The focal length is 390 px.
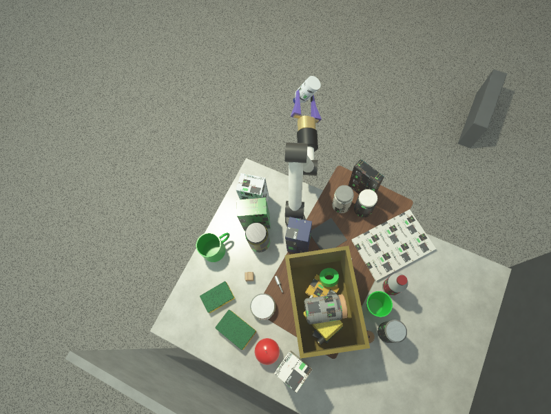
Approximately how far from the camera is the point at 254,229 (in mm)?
1273

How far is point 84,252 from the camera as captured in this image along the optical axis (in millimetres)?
2302

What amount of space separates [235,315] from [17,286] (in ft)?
5.58

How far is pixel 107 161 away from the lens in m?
2.50

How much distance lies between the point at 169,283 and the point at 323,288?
3.962 ft

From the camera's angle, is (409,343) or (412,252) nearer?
(409,343)

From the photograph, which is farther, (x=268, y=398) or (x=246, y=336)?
(x=268, y=398)

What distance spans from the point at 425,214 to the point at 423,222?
5.1 cm

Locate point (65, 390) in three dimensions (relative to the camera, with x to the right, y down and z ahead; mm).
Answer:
(-1116, 977, 2050)

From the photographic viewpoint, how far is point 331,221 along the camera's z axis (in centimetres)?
139.5

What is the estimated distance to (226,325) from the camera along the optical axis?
4.146 ft

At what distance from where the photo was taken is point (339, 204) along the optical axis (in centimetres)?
132.1

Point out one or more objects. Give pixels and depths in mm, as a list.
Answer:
- tile (328, 235): 1379 mm
- bottle (308, 89): 1386 mm
- box (253, 212): 1251 mm
- jar (342, 199): 1293 mm

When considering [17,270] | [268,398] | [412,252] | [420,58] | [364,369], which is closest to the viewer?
[364,369]

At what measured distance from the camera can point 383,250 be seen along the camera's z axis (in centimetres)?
133.9

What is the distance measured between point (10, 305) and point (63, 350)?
0.43m

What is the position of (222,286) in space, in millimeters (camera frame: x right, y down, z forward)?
(-182, 271, 1314)

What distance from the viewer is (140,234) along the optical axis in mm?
2320
